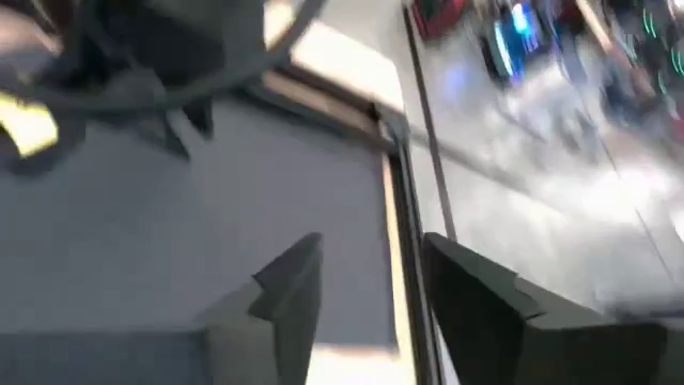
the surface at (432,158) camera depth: 191.0cm
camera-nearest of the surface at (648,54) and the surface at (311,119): The surface at (311,119)
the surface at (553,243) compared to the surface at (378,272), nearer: The surface at (378,272)
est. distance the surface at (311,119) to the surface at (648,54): 264.8cm
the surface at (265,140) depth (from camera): 35.5cm
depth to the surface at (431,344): 35.9cm
